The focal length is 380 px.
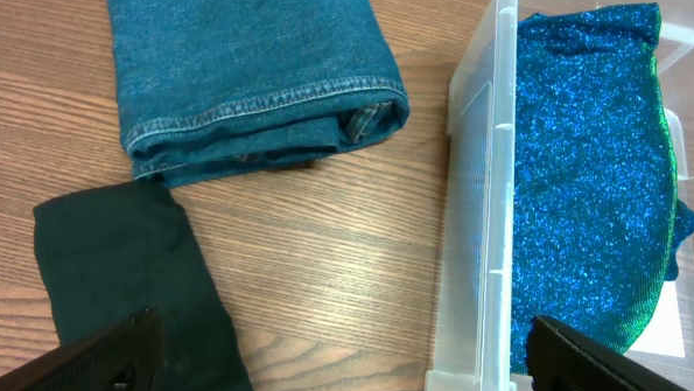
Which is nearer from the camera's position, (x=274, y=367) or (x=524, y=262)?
(x=524, y=262)

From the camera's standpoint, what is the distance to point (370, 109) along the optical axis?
0.281m

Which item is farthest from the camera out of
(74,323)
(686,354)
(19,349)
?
(686,354)

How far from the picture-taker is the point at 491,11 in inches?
9.93

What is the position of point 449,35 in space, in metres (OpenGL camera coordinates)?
(0.105, 0.163, -0.386)

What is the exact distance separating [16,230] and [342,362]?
0.266 metres

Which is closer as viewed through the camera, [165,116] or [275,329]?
[165,116]

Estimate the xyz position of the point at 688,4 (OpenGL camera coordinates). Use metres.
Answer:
(0.251, 0.141, -0.278)

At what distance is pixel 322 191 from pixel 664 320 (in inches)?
12.52

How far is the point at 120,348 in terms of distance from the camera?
0.257 ft

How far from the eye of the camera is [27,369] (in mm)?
62

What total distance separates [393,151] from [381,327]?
151 millimetres

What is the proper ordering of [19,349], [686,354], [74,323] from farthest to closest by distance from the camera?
[686,354]
[19,349]
[74,323]

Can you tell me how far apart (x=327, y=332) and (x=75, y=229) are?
0.193 metres

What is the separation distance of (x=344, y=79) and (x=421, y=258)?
157mm

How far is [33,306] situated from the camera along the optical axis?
10.59 inches

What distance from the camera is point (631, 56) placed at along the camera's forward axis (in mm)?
271

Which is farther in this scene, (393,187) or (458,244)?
(393,187)

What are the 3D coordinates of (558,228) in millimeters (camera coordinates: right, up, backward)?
(143, -22, -257)

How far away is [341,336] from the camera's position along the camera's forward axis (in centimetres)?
29.2

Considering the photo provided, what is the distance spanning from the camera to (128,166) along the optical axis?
12.05 inches

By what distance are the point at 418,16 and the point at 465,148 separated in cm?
17.6

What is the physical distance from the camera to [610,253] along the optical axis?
0.250m
